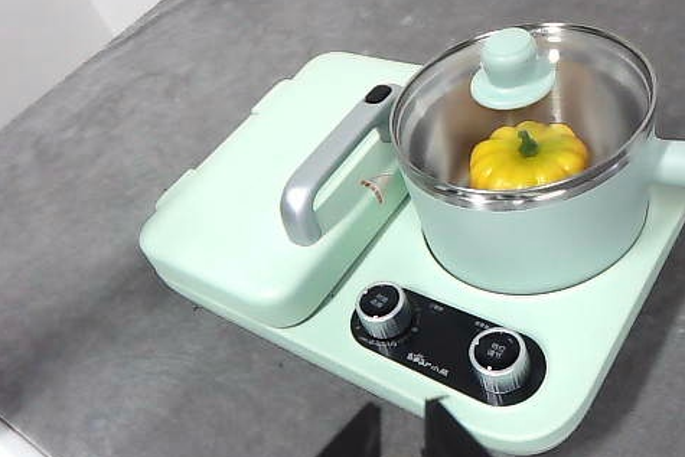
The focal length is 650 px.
Prompt: Ignore everything else; how wide is the lid? No need to be exact.
Response: Somewhere near 10 cm.

Prompt: What's the depth to the pumpkin? No need to be exact.
Response: 42 cm from the camera.

Prompt: how long is the thing, the lid
No need to be exact.
Response: Estimated 15 cm.

Prompt: For this image, determine the depth of the lid. No need to be exact.
Response: It's roughly 37 cm from the lens.

Prompt: How far is the small label located at [378, 189] from the lid located at [521, 105]? No need to be exact.
Response: Estimated: 13 cm.

